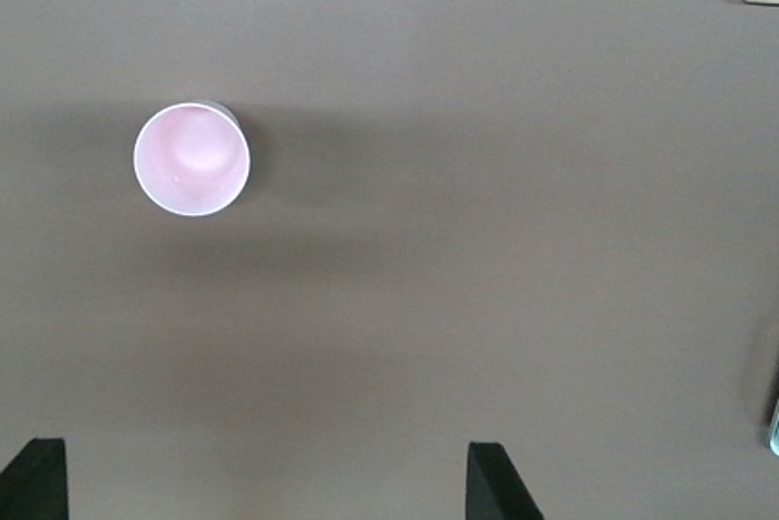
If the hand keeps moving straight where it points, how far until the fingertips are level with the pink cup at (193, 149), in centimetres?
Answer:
36.5cm
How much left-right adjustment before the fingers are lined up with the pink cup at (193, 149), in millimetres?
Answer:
83mm to the left
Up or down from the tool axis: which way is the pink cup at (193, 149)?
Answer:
up
